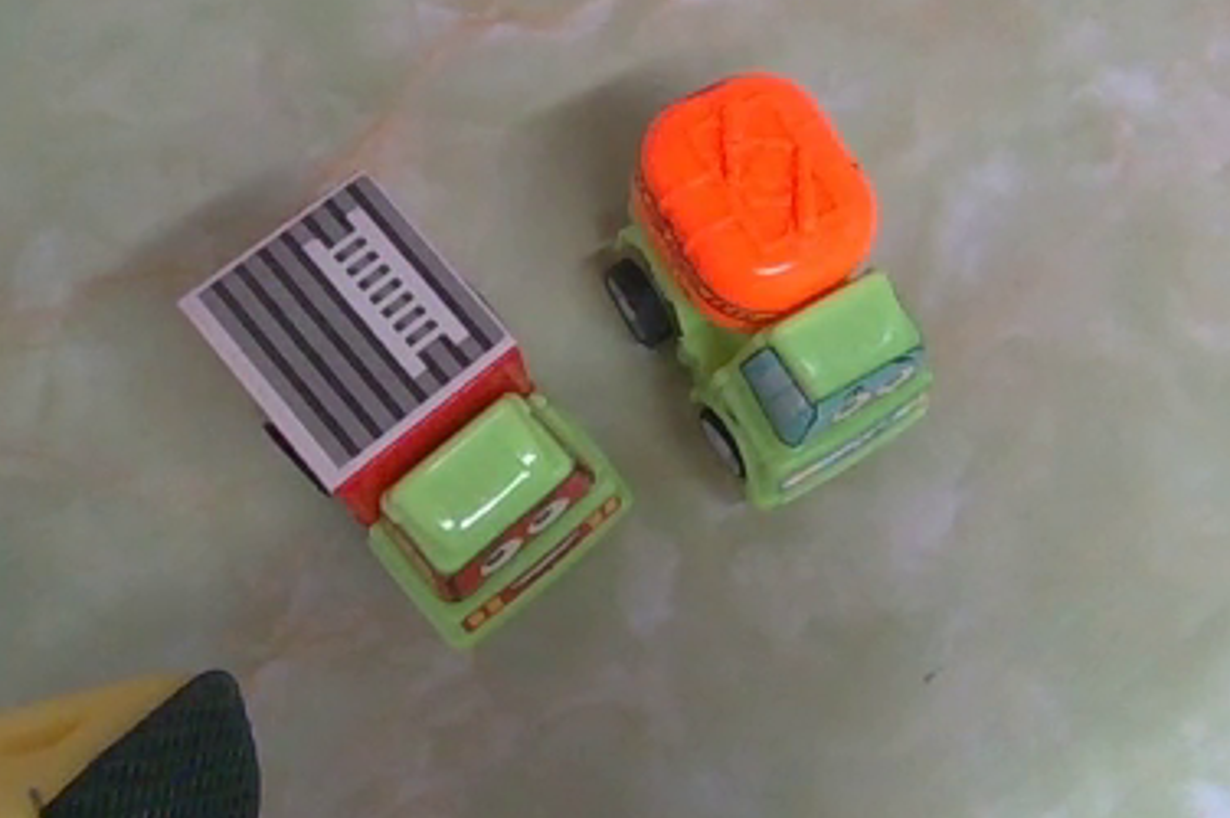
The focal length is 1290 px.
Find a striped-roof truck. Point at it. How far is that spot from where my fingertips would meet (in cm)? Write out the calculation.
Where the fingertips would meet: at (780, 663), depth ≈ 9.5 cm
Striped-roof truck: at (384, 374), depth ≈ 14.2 cm
Forward = object depth - fingertip depth = 14.2 - 9.5 = 4.7 cm
Right of the fingertips ≈ -4.3 cm
Down from the fingertips ≈ -1.7 cm
Total distance = √(forward² + right² + down²) = √(4.7² + (-4.3)² + (-1.7)²) = 6.6 cm
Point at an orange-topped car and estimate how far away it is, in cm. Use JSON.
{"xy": [740, 260], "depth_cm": 15.4}
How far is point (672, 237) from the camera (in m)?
0.16
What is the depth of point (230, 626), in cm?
16.6
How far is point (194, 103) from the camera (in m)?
0.19
